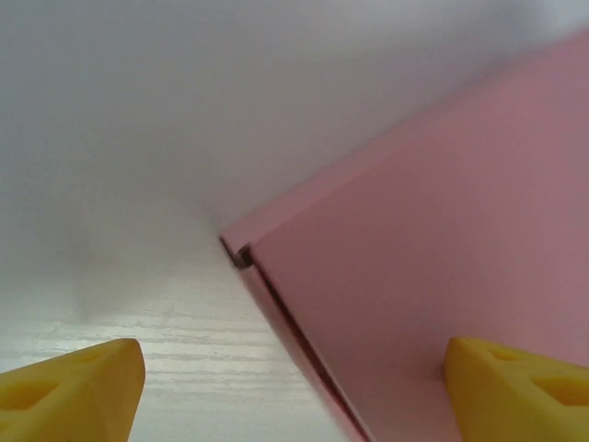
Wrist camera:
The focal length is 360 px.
[request] With respect to the gripper, is the paper box at (442, 267) located on the left or on the right?
Options: right | left
[reply] right
[request] Quick check: fingertips to the paper box at (442, 267), along the approach axis, how far?
[reply] 15 millimeters
[request] need the TCP aimed at the paper box at (442, 267), camera frame up or down?
Options: down | up
[reply] up
